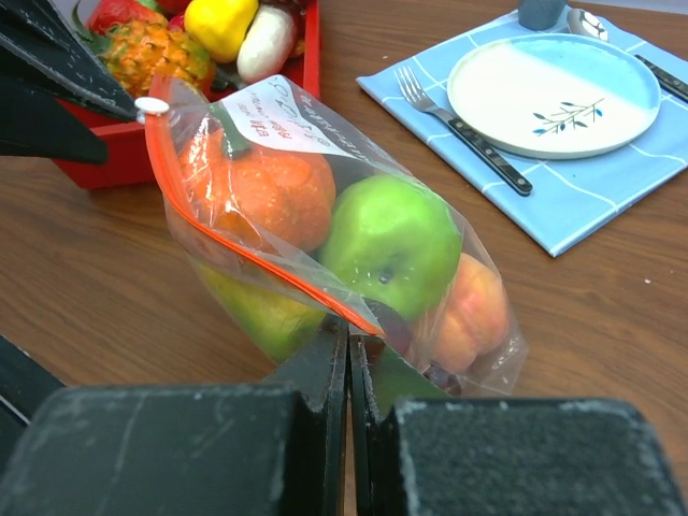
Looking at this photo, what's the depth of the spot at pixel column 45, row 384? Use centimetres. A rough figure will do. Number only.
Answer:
33
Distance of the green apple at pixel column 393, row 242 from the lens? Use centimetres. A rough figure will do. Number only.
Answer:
18
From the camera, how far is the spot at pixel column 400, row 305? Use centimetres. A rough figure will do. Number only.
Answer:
17
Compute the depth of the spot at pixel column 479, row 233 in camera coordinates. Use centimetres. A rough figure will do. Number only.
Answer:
36
